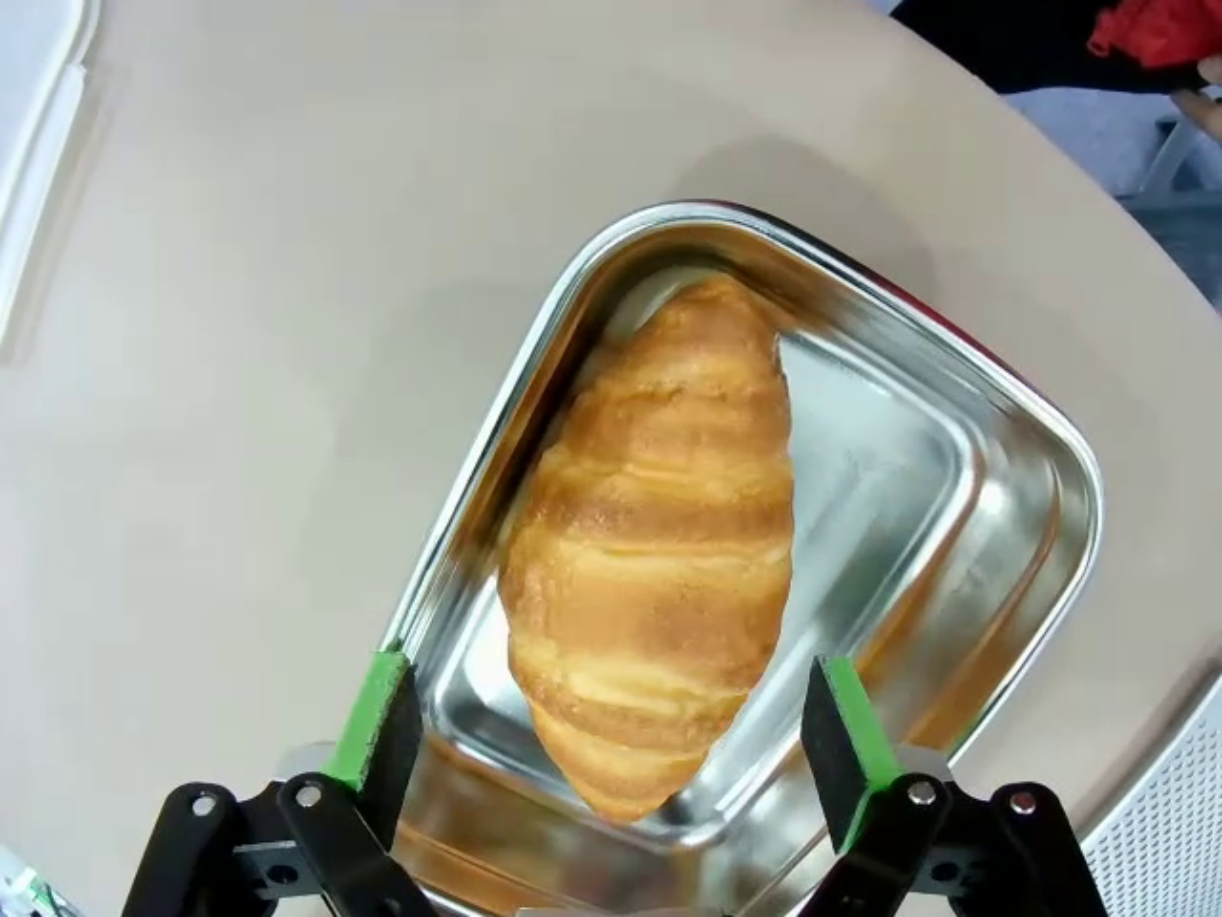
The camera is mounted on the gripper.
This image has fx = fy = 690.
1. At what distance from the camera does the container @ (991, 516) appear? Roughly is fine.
Approx. 16 cm.
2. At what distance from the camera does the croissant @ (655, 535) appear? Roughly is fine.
Approx. 14 cm.
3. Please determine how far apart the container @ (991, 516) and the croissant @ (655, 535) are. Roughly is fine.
Approx. 9 cm.
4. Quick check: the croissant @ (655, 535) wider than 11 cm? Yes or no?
No.
